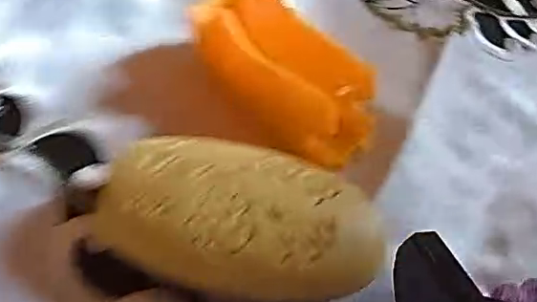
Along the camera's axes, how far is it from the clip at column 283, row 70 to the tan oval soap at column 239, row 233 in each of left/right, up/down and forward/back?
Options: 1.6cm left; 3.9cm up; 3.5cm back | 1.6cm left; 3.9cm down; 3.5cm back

1.6cm left; 3.9cm down; 3.5cm back

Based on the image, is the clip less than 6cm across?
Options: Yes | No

Yes

